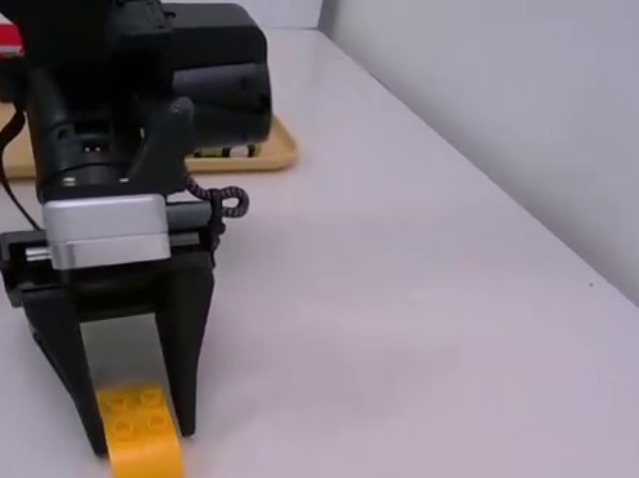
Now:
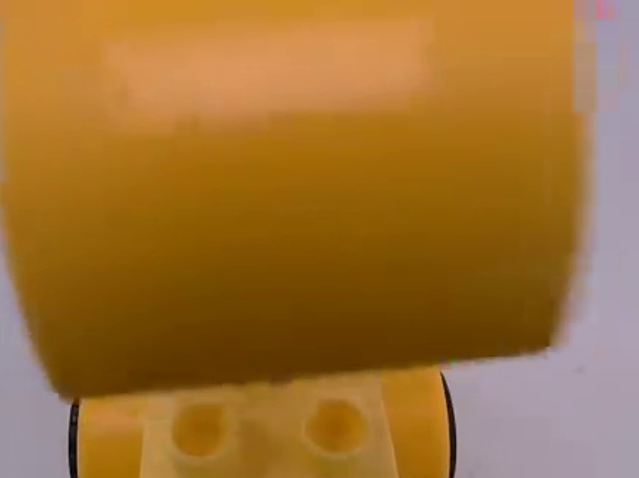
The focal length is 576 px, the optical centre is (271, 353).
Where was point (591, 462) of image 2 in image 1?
out of view
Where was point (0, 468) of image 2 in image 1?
out of view
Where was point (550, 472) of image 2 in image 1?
out of view
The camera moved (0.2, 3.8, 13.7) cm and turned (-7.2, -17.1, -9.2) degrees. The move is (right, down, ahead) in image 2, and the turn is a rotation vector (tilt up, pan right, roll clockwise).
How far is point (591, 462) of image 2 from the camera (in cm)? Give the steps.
In image 1: out of view, so can't triangulate
Depth by eye ≈ 12.1 cm
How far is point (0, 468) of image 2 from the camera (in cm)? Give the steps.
In image 1: out of view, so can't triangulate
Depth by eye ≈ 11.6 cm
